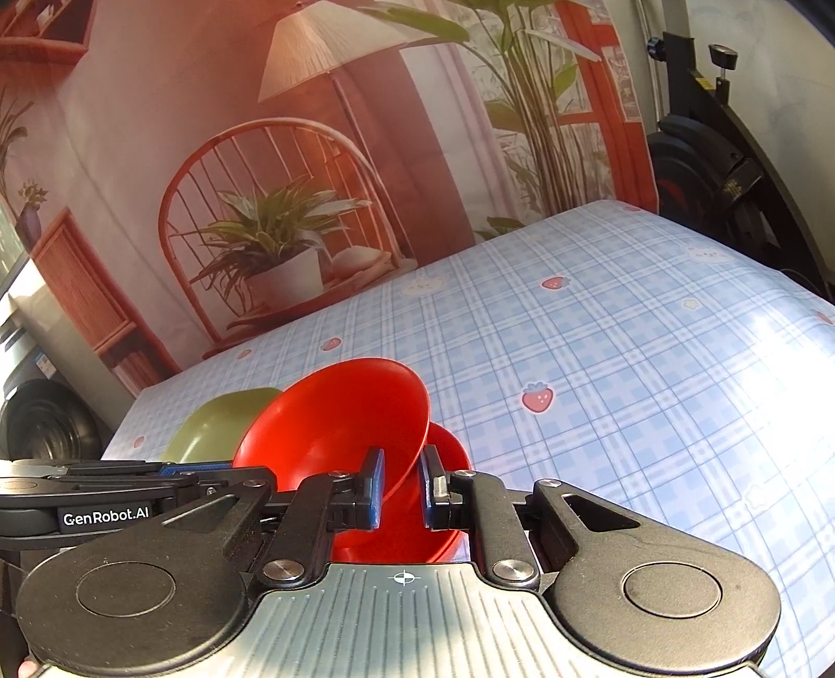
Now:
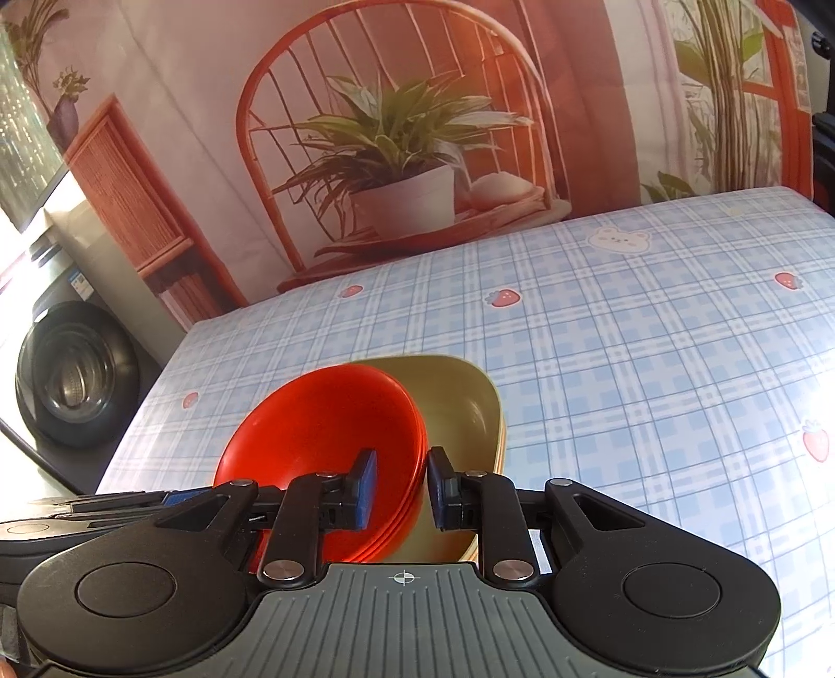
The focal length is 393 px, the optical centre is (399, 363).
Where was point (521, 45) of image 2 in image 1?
[353, 144]
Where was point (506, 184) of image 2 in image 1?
[359, 255]
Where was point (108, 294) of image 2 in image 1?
[69, 372]
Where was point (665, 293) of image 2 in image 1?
[438, 319]
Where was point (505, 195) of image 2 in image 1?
[360, 263]
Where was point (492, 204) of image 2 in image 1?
[351, 272]
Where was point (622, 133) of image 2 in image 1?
[448, 194]
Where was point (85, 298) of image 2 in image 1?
[49, 376]
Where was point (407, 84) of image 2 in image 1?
[273, 191]
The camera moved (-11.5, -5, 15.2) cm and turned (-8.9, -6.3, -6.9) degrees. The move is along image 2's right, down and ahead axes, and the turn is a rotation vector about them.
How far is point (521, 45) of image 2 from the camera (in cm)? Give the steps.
Same point in image 1: (353, 144)
Lens distortion: too large to triangulate
Estimated depth ~ 33.1 cm
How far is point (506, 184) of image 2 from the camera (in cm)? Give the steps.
Same point in image 1: (359, 255)
Lens distortion: too large to triangulate
Estimated depth ~ 47.7 cm
